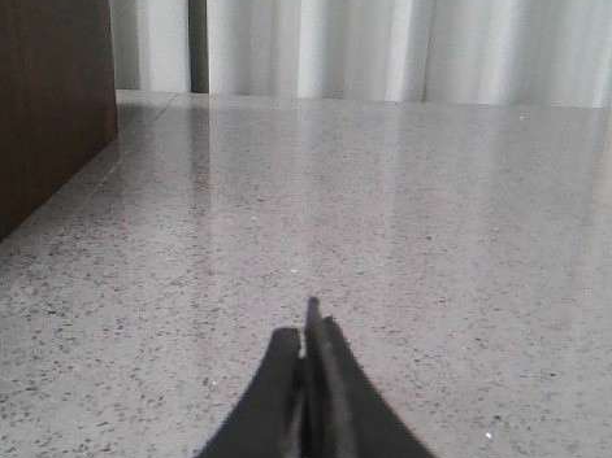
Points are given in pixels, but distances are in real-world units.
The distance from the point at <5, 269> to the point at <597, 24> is 69 cm.
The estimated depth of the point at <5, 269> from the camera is 36 cm.
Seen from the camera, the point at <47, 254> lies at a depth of 37 cm.
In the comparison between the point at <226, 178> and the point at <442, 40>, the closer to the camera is the point at <226, 178>.
